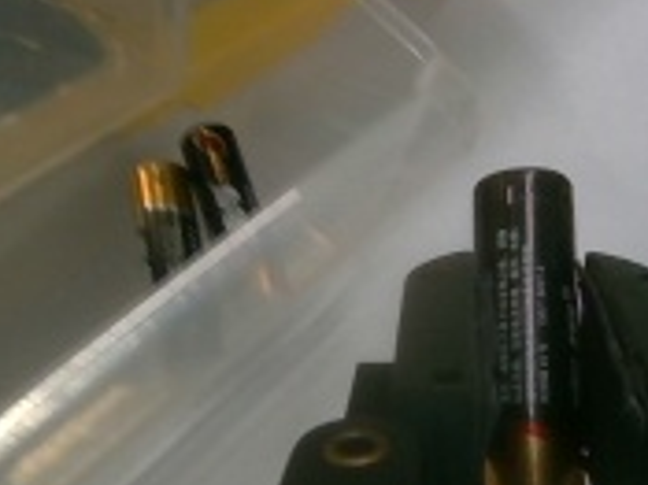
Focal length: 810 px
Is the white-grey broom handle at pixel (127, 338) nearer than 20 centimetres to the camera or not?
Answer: No white-grey broom handle visible
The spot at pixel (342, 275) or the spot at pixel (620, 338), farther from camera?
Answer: The spot at pixel (342, 275)
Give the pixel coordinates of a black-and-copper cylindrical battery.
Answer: (527, 331)
